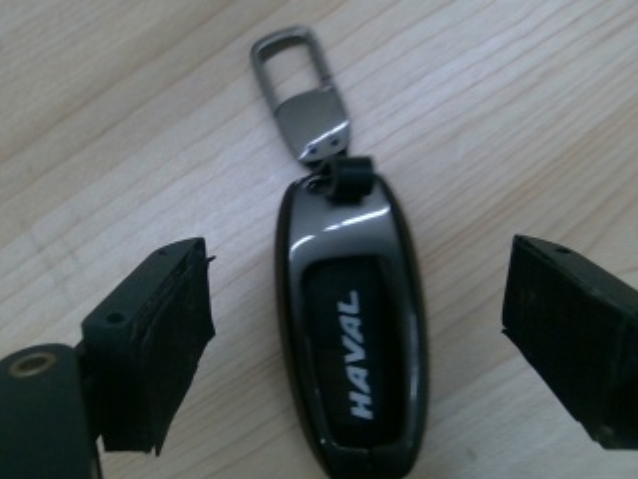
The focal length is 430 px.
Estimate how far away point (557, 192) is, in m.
0.133
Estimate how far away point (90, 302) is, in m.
0.139
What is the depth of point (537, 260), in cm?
8.6
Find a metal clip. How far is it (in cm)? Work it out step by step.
Pixel: (312, 116)
Edge pixels: (270, 107), (331, 83)
Apparent size = √((331 - 270)² + (107 - 83)²) = 66 px
True size ≈ 2.0 cm
Distance from the camera = focal length × true size / apparent size = 430 × 2.0 / 66 = 13.0 cm
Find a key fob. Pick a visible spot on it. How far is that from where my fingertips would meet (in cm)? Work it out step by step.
Where the fingertips would meet: pixel (350, 268), depth ≈ 11.4 cm
Key fob: pixel (349, 292), depth ≈ 11.5 cm
Forward = object depth - fingertip depth = 11.5 - 11.4 = 0.1 cm
Right of the fingertips ≈ 0.0 cm
Down from the fingertips ≈ 0.6 cm
Distance = √(forward² + right² + down²) = √(0.1² + 0.0² + 0.6²) = 0.6 cm
